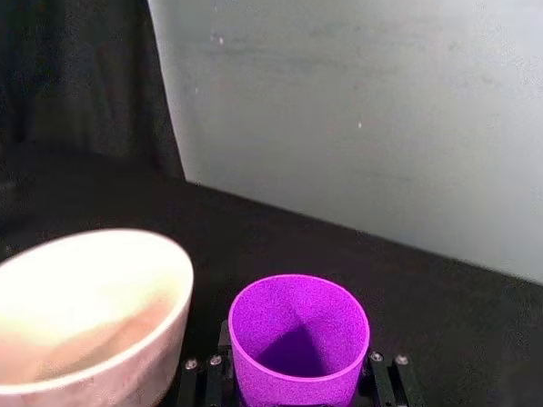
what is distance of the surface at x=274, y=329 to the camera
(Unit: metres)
0.161
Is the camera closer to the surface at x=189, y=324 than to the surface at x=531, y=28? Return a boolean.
true
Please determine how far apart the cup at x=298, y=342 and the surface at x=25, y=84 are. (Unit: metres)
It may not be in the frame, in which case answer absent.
0.821
